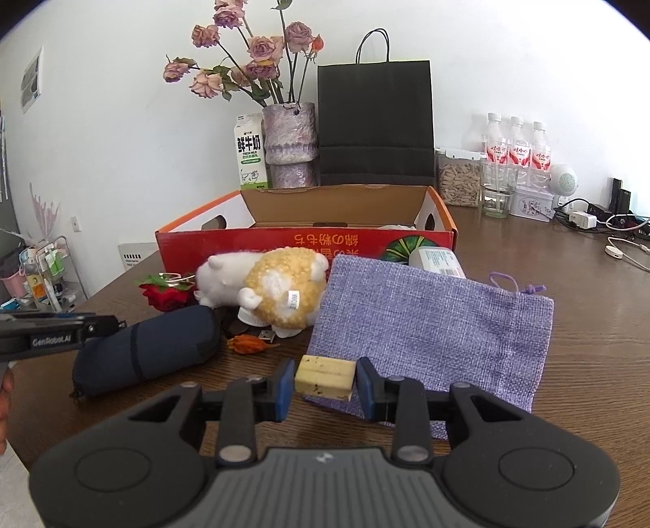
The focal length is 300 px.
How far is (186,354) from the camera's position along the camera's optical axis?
0.213 m

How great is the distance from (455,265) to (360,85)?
0.554 metres

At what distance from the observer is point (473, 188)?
58.5 cm

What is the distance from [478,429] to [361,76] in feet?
2.300

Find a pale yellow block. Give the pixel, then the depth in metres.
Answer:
[324, 376], 0.134 metres

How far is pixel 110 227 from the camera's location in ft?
3.607

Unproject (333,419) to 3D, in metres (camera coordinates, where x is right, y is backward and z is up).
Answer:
(0.005, -0.177, -0.079)

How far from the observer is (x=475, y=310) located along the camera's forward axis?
16.0 centimetres

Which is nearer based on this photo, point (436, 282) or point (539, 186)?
point (436, 282)

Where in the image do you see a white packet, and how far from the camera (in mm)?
(437, 262), 210 mm

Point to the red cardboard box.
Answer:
(305,244)

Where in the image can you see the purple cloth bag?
[431, 325]

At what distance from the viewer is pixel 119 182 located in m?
0.966

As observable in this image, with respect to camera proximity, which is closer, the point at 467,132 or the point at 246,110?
the point at 467,132

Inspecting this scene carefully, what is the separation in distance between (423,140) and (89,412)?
0.694 m

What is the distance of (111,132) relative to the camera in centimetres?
85.5

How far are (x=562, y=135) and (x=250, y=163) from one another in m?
0.831

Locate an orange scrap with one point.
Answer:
(248, 345)

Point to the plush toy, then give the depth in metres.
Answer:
(264,284), 0.197 metres

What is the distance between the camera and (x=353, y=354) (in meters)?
0.181

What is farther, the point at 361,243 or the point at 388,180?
the point at 388,180

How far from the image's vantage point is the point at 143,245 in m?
1.089

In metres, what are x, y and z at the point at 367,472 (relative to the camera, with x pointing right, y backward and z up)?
(0.008, -0.050, -0.034)
